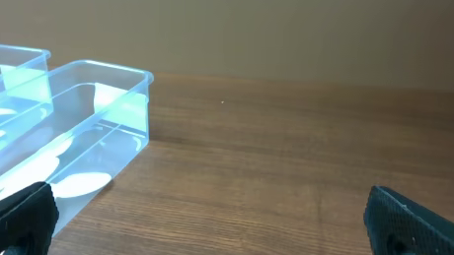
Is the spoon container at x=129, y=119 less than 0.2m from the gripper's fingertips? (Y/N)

N.

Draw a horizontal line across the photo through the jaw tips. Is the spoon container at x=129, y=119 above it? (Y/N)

Y.

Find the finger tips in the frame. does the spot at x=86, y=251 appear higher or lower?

Lower.

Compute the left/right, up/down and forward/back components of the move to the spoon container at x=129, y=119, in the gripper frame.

Left: 0.100m; down: 0.132m; forward: 0.264m.

